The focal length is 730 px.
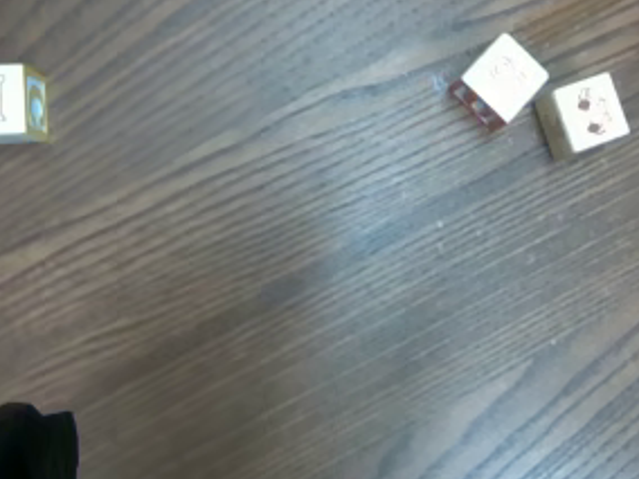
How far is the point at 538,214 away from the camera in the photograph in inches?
13.82

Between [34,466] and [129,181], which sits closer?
[34,466]

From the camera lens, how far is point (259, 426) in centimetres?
35.1

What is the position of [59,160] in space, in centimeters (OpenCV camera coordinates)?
(-11.7, -3.7, 34.8)

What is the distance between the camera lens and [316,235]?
13.78 inches

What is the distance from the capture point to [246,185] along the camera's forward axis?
0.349 meters

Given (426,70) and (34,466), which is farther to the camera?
(426,70)

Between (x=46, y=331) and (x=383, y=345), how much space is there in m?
0.153

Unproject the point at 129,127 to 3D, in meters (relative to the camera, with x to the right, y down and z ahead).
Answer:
(-0.087, -0.053, 0.348)

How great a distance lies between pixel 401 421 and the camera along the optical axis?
35.2 centimetres

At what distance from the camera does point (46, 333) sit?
34.9 cm

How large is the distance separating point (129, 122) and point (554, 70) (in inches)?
8.13

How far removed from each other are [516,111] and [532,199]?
51mm

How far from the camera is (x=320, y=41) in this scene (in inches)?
13.73

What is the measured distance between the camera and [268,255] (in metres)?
0.350

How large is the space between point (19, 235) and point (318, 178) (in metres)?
0.137

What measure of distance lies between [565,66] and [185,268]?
0.209m

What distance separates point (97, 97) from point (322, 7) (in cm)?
11.3

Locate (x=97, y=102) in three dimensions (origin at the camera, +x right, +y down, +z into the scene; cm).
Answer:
(-10.1, -6.4, 34.8)

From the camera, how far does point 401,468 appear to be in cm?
35.2
